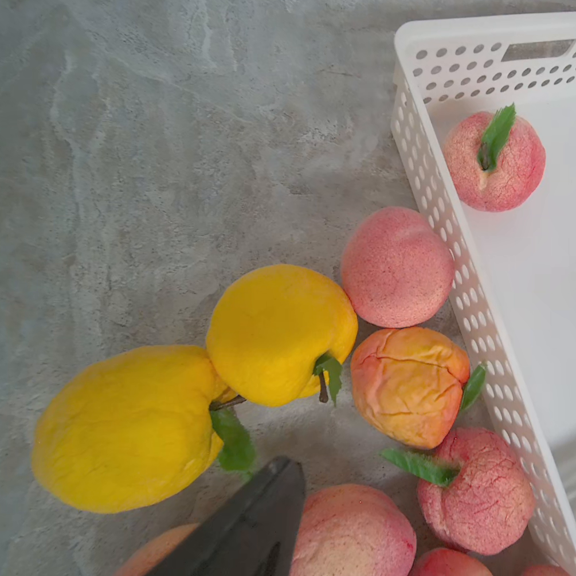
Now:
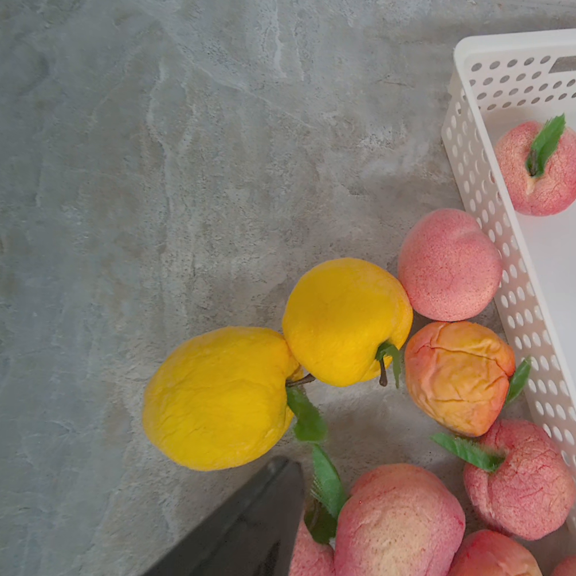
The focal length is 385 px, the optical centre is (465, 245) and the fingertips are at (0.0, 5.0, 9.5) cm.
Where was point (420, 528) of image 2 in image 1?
[362, 558]
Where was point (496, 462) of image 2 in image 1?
[450, 476]
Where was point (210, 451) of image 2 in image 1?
[115, 491]
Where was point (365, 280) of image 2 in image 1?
[299, 289]
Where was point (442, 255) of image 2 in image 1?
[384, 258]
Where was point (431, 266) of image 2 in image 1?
[373, 270]
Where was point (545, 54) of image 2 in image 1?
[495, 41]
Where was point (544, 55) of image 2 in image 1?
[495, 42]
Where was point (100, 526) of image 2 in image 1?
out of view
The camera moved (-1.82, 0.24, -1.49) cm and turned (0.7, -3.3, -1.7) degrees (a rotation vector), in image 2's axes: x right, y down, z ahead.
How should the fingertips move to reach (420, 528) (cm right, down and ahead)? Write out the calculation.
In image 1: (362, 558)
Lens distortion: small
With the camera's turn undone = (362, 558) rotated by (-0.7, 3.3, 1.7) degrees = (375, 558)
Disparity in x = 375 - 420 = -45 px
Pixels from centre = 375 - 465 = -90 px
Depth = (focal length * move right - pixels from centre * move ahead) / disparity = (385 * (-1.82) - (-90) * (-1.49)) / (-45) = (-700.7 - 134.1) / (-45) = -834.8 / (-45) = 18.6 cm
Right of the camera: about -2.2 cm
Down from the camera: about 12.8 cm
From the fingertips = (right, down, depth) - fingertips = (-2.2, 12.8, 18.6) - (0.0, 5.0, 9.5) = (-2.2, 7.8, 9.1) cm
Between the fingers? no
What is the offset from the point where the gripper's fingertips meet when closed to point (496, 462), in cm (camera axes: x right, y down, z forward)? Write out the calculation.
In image 1: (450, 476)
Lens distortion: small
With the camera's turn undone = (450, 476) rotated by (-0.7, 3.3, 1.7) degrees = (465, 482)
Disparity in x = 465 - 496 = -31 px
Pixels from centre = 465 - 465 = 0 px
Depth = (focal length * move right - pixels from centre * move ahead) / disparity = (385 * (-1.82) - 0 * (-1.49)) / (-31) = (-700.7 - 0) / (-31) = -700.7 / (-31) = 22.6 cm
Right of the camera: about 1.9 cm
Down from the camera: about 11.9 cm
From the fingertips = (right, down, depth) - fingertips = (1.9, 11.9, 22.6) - (0.0, 5.0, 9.5) = (1.9, 6.9, 13.1) cm
Between the fingers? no
